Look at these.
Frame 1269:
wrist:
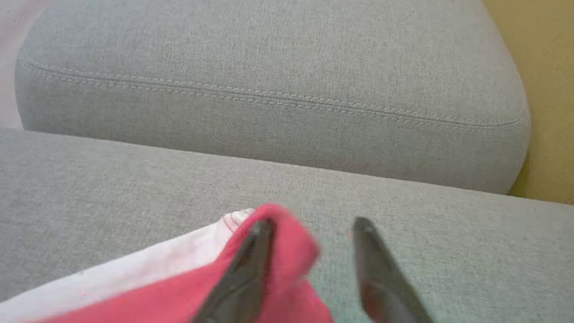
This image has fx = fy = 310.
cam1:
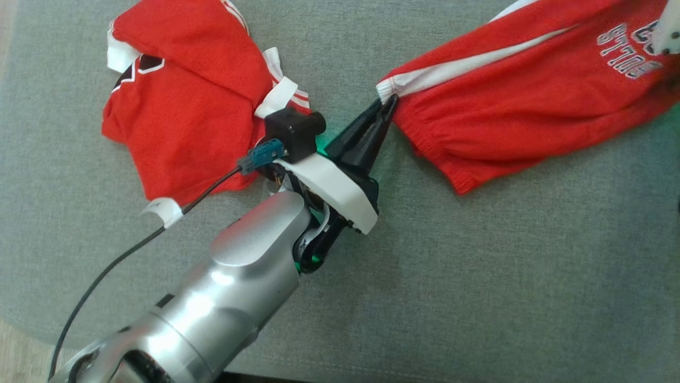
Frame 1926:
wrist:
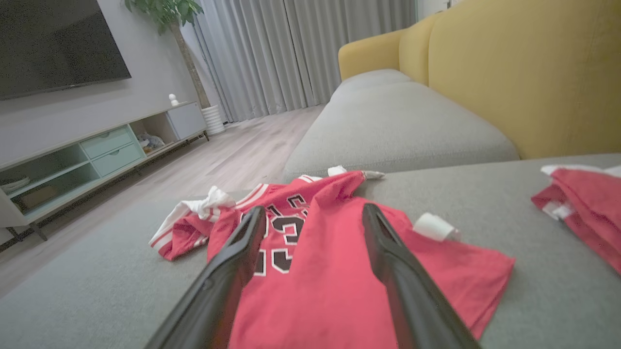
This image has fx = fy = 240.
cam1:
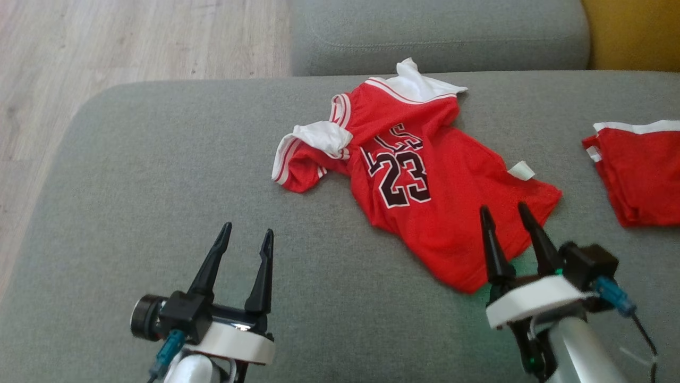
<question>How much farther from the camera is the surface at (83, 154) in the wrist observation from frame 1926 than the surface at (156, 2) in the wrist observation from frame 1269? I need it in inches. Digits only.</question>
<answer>53.4</answer>
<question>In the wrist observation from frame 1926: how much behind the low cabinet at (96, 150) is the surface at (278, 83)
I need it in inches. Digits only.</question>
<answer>68.6</answer>
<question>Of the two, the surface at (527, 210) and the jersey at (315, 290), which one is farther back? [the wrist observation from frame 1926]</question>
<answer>surface at (527, 210)</answer>
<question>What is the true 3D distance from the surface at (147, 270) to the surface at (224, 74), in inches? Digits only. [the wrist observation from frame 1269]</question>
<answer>8.0</answer>
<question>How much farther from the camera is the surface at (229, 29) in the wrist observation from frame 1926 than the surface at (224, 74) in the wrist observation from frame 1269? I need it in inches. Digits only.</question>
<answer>116.2</answer>
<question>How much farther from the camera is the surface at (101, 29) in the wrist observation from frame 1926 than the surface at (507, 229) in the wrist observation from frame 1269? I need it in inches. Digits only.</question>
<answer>74.4</answer>
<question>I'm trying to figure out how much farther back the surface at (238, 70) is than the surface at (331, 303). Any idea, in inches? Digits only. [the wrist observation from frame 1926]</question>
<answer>130.6</answer>
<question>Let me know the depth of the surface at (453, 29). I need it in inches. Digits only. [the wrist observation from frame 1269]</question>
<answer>14.1</answer>
